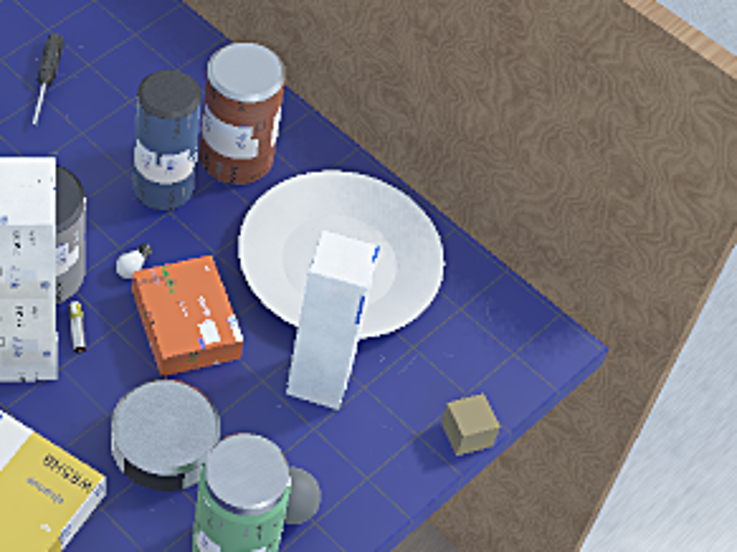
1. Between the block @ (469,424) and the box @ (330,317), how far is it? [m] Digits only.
0.15
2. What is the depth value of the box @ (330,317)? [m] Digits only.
1.36
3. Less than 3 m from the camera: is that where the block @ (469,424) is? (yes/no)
yes
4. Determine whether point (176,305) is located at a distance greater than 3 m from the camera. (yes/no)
no
